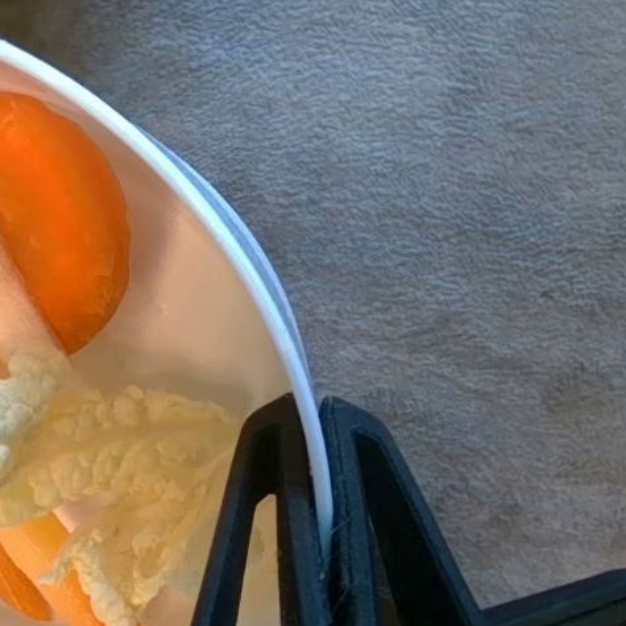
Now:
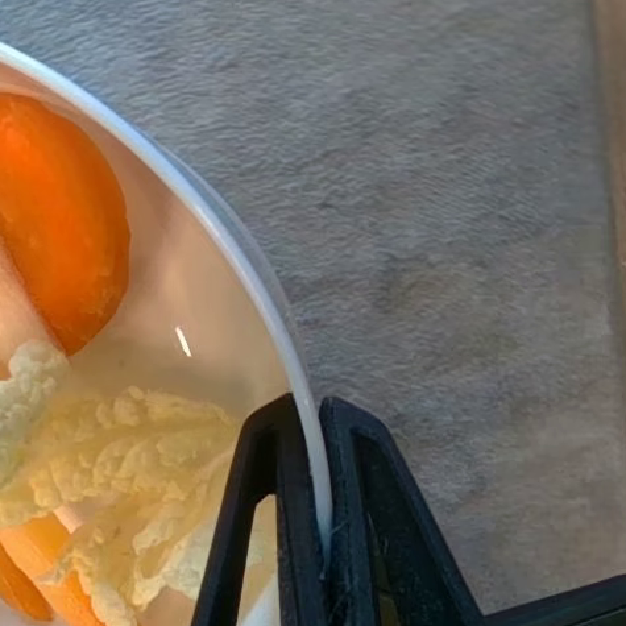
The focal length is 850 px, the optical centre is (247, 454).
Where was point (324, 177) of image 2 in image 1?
[350, 148]
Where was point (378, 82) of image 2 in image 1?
[405, 50]
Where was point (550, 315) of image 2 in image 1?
[578, 288]
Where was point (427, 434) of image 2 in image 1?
[453, 410]
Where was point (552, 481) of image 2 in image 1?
[579, 458]
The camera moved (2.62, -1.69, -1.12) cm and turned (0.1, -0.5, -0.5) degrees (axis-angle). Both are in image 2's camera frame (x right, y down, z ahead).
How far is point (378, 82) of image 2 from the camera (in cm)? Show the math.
Same point in image 1: (405, 50)
Lens distortion: small
With the camera's turn undone = (405, 50) rotated by (-0.1, 0.5, 0.5) degrees = (416, 53)
Disparity in x = 416 − 378 = 38 px
Pixels from centre = 416 − 247 = 169 px
Depth = (focal length × move right − pixels from centre × move ahead) / disparity = (850 × 2.62 − 169 × (-1.12)) / 38 = (2227 − (-189.28)) / 38 = 2416.28 / 38 = 63.6 cm
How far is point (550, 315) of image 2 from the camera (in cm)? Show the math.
Same point in image 1: (578, 288)
Lens distortion: small
With the camera's turn undone = (578, 288) rotated by (-0.1, 0.5, 0.5) degrees = (588, 292)
Disparity in x = 588 − 550 = 38 px
Pixels from centre = 588 − 247 = 341 px
Depth = (focal length × move right − pixels from centre × move ahead) / disparity = (850 × 2.62 − 341 × (-1.12)) / 38 = (2227 − (-381.92)) / 38 = 2608.92 / 38 = 68.7 cm
